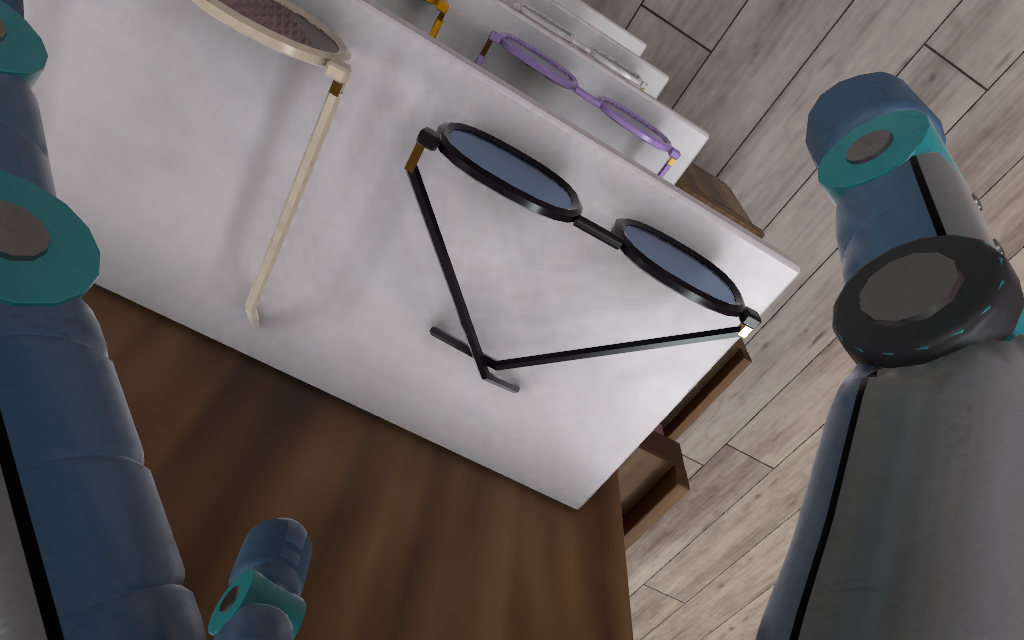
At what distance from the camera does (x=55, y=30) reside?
23.5 centimetres

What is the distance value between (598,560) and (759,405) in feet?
5.738

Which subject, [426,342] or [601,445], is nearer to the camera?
[426,342]

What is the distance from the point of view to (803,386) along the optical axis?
1.877 meters

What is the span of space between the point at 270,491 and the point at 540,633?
12.8 centimetres

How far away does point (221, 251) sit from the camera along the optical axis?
0.277 meters

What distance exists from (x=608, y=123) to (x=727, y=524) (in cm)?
205.6

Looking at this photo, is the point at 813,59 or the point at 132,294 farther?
the point at 813,59

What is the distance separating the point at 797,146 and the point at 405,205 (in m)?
1.500

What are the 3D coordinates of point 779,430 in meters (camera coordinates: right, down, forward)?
(0.817, 0.338, 1.967)

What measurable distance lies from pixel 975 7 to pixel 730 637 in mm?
2224

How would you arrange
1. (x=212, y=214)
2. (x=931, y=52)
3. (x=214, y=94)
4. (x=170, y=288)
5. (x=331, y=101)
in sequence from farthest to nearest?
(x=931, y=52) → (x=170, y=288) → (x=212, y=214) → (x=214, y=94) → (x=331, y=101)

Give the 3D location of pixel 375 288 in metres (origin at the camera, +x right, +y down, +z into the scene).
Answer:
(-0.060, -0.014, 0.281)

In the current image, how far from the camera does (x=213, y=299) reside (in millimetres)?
291

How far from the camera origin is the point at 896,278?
0.201ft

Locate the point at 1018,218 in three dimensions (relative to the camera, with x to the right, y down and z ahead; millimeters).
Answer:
(1239, -248, 1576)

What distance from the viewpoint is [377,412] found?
1.043 feet

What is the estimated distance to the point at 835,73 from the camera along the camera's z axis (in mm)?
1437

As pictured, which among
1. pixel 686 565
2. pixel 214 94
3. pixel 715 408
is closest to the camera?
pixel 214 94

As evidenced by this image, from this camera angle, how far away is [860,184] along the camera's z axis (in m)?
0.077

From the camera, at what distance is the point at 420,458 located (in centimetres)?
31.5

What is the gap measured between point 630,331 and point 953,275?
227 millimetres

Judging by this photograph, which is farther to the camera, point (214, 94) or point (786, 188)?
point (786, 188)
